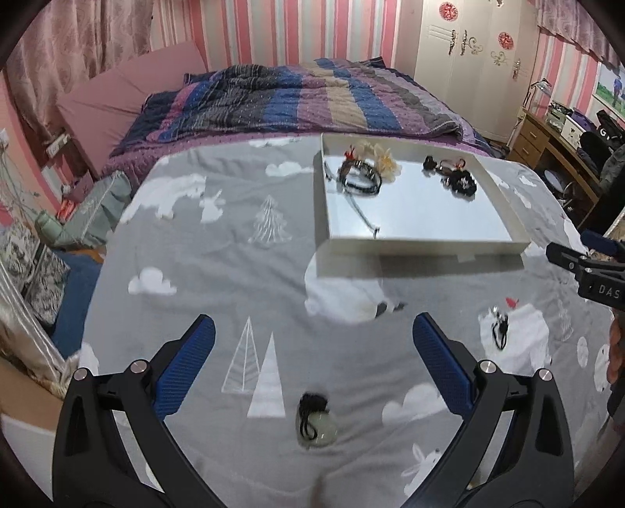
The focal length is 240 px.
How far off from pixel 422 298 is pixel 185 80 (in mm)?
2521

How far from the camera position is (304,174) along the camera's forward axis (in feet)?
1.212

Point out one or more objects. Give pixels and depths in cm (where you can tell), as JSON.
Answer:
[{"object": "bedspread", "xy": [219, 281], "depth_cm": 25.6}, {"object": "silver bead", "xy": [500, 326], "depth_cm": 21.9}, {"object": "black cord", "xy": [314, 402]}, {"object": "shallow white tray", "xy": [423, 218], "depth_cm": 32.2}]

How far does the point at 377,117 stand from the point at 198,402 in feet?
3.946

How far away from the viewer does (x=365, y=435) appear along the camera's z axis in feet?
0.543

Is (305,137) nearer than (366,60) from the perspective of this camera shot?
Yes

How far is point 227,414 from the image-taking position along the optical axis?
174 mm

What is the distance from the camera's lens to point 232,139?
3.203 feet

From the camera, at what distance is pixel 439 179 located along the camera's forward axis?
381mm

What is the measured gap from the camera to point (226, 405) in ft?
0.585

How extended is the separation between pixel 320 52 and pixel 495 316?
113.44 inches

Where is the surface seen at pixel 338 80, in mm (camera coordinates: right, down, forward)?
(184, -1176, 1381)

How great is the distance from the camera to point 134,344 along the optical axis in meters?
0.200

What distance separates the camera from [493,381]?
5.3 cm

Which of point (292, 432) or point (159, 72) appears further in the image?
point (159, 72)

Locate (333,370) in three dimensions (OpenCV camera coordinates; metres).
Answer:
(0.020, 0.113, 0.205)

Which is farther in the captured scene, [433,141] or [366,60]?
[366,60]

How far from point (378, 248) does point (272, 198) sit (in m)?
0.164
